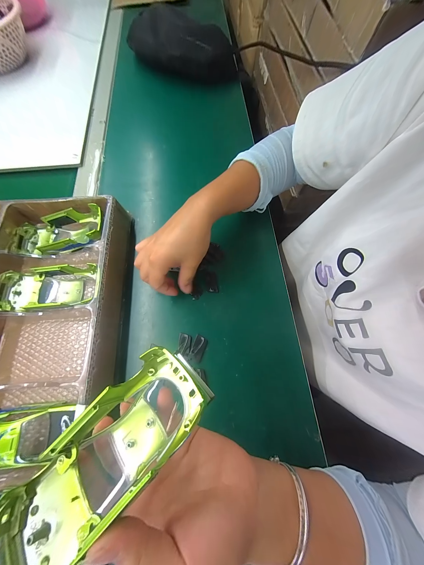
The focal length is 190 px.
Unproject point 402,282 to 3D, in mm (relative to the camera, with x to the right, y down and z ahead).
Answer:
(176, 0, 176)

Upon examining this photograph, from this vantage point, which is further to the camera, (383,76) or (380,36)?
(380,36)

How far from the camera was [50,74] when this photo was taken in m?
0.486

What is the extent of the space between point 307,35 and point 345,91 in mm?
290

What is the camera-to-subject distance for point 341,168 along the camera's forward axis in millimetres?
212

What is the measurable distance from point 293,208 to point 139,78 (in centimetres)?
47.3

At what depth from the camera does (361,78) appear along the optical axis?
0.579ft

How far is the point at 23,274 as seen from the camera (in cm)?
26.0

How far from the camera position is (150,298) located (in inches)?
10.88

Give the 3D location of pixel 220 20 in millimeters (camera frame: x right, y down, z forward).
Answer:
(28, -839, 607)

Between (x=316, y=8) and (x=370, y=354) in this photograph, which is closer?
(x=370, y=354)

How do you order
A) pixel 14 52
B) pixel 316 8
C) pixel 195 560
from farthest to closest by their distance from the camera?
pixel 14 52
pixel 316 8
pixel 195 560

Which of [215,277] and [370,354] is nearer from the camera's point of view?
[370,354]

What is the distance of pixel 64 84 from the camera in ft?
1.668

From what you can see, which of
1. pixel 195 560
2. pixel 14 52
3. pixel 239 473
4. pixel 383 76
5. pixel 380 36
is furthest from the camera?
pixel 14 52

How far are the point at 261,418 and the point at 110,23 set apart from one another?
3.167 feet

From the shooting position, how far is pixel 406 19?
0.213 metres

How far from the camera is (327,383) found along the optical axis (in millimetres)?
263

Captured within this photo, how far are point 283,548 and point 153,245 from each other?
262 mm

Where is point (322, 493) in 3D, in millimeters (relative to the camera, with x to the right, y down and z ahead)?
(96, 184, 165)

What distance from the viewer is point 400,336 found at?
176 mm

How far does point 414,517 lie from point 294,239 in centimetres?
31.1

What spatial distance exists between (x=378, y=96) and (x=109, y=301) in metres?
0.334
